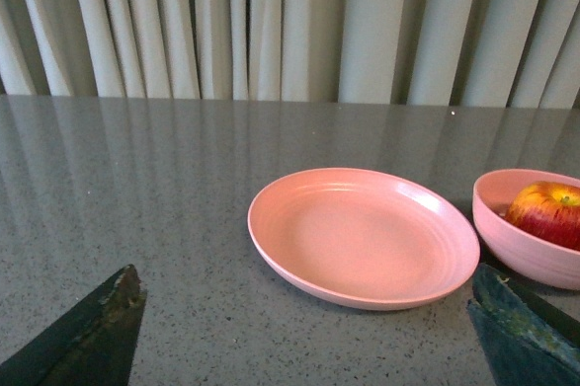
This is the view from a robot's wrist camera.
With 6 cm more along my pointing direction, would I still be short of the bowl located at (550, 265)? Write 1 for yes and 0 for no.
1

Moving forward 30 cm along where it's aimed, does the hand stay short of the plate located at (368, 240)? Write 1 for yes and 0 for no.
0

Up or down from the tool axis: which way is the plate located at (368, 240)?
down

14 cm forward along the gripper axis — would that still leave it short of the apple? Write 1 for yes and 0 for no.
1

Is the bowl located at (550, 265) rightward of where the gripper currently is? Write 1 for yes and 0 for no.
1

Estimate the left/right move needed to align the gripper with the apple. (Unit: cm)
right by 21.3

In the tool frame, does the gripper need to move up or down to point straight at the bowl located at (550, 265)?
down

